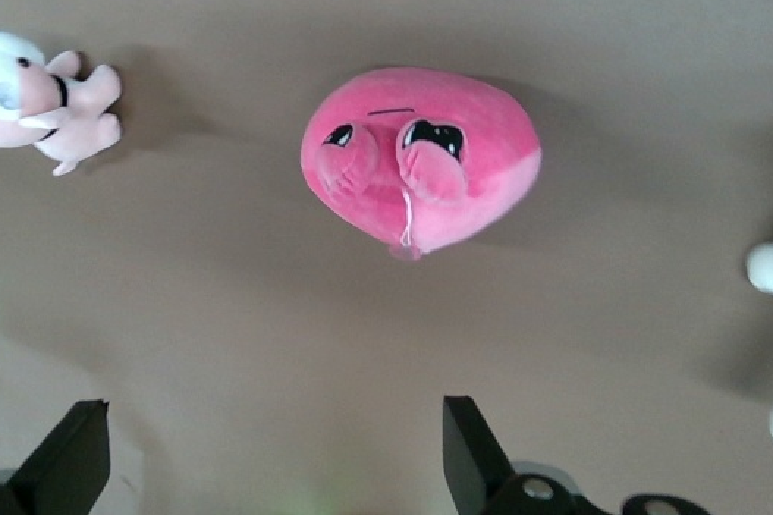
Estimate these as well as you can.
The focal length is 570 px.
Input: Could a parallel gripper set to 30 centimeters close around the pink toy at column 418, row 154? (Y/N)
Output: Y
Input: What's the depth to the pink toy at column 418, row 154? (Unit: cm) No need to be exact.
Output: 35 centimeters
